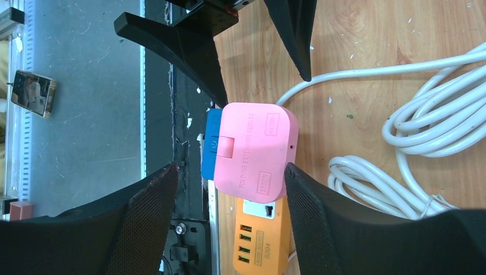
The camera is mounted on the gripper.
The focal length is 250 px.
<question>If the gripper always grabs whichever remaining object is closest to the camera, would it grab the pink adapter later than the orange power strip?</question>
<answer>no</answer>
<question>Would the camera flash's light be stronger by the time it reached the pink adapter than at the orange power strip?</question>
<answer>yes</answer>
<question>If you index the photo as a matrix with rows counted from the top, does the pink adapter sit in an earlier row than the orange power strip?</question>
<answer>yes</answer>
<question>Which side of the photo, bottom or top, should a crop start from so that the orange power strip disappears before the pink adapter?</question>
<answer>bottom</answer>
